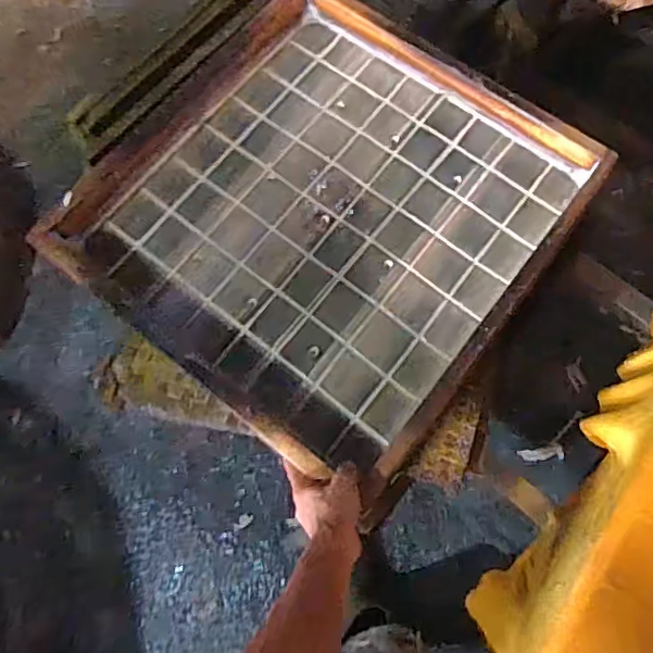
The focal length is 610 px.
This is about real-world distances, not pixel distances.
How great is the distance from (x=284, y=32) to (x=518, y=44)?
48.5cm

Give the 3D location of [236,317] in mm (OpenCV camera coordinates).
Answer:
(-116, -18, 858)

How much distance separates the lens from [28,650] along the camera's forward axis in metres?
1.457

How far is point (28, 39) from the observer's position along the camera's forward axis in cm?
199.7

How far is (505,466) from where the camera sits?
1310mm

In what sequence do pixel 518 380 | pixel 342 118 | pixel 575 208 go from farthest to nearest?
pixel 518 380
pixel 342 118
pixel 575 208

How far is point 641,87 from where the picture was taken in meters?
1.414

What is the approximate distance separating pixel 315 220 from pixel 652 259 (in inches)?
42.65

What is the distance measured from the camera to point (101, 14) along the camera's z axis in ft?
6.511

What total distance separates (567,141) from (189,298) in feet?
1.859

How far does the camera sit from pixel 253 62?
0.962m

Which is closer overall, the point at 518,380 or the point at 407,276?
the point at 407,276

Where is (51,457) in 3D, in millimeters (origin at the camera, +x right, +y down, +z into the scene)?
(-632, 296, 1594)

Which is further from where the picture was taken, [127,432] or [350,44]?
[127,432]

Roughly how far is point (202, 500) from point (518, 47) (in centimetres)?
116.4

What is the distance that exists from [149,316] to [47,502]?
0.934 meters

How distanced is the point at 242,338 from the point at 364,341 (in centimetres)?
16.4

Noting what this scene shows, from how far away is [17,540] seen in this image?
148.3 centimetres

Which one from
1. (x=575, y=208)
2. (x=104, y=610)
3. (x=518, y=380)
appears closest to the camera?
(x=575, y=208)

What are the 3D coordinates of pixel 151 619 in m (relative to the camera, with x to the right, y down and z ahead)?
(-0.331, 0.569, 1.343)

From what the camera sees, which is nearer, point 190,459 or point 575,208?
point 575,208

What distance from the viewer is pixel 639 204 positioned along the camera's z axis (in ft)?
4.864

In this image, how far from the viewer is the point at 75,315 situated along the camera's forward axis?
1.619 meters
